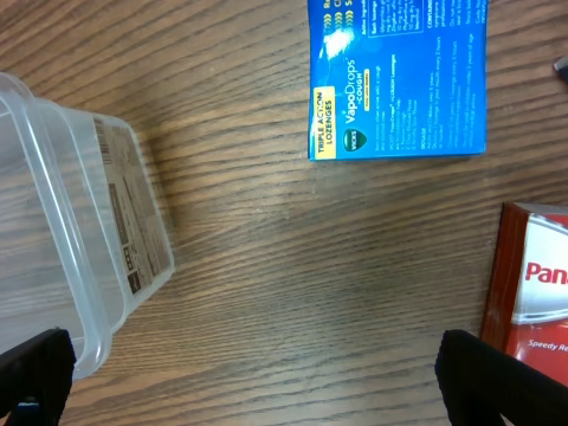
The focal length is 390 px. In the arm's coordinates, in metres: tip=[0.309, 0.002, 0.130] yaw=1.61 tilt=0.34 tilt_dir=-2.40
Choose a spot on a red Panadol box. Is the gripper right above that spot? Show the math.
Red Panadol box: at (556, 323)
Where the gripper would land: (303, 229)
Gap right in the image ≈ 0.121 m
Gap up in the image ≈ -0.031 m
Image right, in the arm's axes = (cos(yaw), sin(yaw)) = (cos(1.61), sin(1.61)) = (-0.039, 0.999)
Image up, in the arm's axes = (-sin(yaw), cos(yaw)) = (-0.999, -0.039)
Move = gap right × image right + gap up × image up = 0.121 × (-0.039, 0.999) + (-0.031) × (-0.999, -0.039) = (0.026, 0.122) m
Goal = tip + move = (0.309, 0.002) + (0.026, 0.122) = (0.335, 0.124) m
Length of the move = √(0.026² + 0.122²) = 0.125 m
Lined up (within 0.02 m)? 0.125 ≥ 0.02, so no
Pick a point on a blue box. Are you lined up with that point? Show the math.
Blue box: at (399, 96)
Where the gripper would land: (303, 229)
Gap right in the image ≈ 0.045 m
Gap up in the image ≈ 0.072 m
Image right, in the arm's axes = (cos(yaw), sin(yaw)) = (cos(1.61), sin(1.61)) = (-0.039, 0.999)
Image up, in the arm's axes = (-sin(yaw), cos(yaw)) = (-0.999, -0.039)
Move = gap right × image right + gap up × image up = 0.045 × (-0.039, 0.999) + 0.072 × (-0.999, -0.039) = (-0.074, 0.042) m
Goal = tip + move = (0.309, 0.002) + (-0.074, 0.042) = (0.235, 0.044) m
Length of the move = √((-0.074)² + 0.042²) = 0.085 m
Lined up (within 0.02 m)? 0.085 ≥ 0.02, so no
